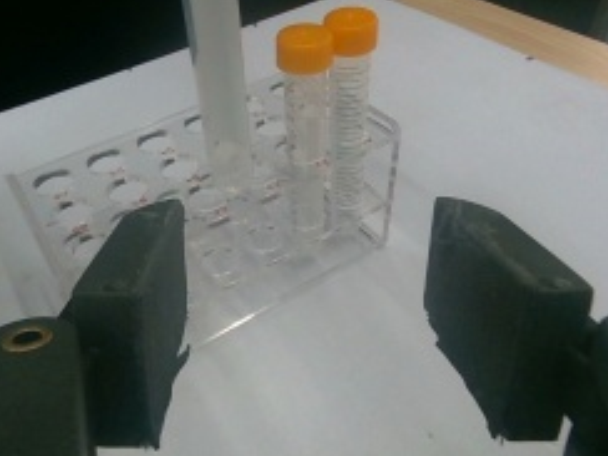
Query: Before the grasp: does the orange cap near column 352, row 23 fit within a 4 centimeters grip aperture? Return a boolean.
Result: true
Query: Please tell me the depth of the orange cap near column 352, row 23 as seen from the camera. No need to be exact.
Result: The depth is 20 centimeters.
